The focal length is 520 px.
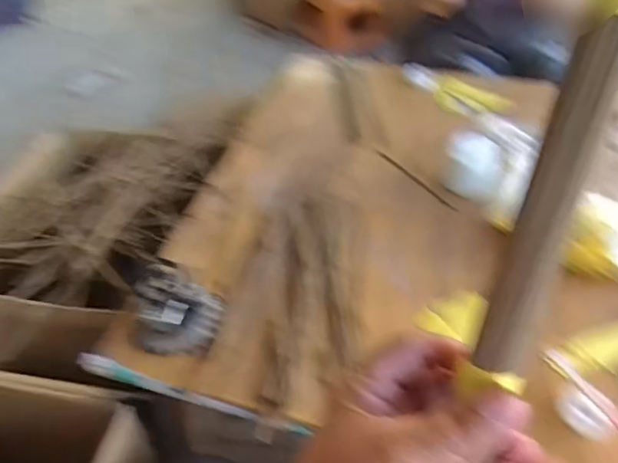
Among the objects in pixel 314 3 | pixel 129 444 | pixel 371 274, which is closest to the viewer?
pixel 129 444

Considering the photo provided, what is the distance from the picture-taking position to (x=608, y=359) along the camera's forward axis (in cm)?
52.8

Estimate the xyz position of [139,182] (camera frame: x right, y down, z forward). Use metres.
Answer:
(-0.256, -0.073, 0.782)

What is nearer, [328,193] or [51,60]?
[328,193]

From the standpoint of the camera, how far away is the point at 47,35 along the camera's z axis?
2.404m

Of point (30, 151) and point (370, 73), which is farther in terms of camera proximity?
point (370, 73)

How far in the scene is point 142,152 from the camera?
856 millimetres

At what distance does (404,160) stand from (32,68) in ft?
7.390

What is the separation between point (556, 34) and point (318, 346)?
1039 millimetres

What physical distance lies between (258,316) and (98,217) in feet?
0.999

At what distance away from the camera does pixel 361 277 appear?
59.8 centimetres

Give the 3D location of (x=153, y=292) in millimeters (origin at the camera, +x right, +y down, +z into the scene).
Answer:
(-156, 61, 520)

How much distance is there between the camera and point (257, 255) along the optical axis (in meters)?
0.615

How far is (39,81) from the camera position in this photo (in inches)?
96.07

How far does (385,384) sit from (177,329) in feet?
1.130

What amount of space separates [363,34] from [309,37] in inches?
13.92

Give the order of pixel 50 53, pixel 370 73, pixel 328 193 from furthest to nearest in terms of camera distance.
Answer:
pixel 50 53 → pixel 370 73 → pixel 328 193

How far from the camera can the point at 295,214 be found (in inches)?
25.92

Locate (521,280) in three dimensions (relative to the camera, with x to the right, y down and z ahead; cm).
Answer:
(8.4, 2.0, 21.1)

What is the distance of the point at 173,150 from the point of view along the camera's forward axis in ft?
2.847

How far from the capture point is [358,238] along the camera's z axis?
642 mm

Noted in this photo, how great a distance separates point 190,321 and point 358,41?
1.769 meters

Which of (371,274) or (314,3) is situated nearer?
(371,274)
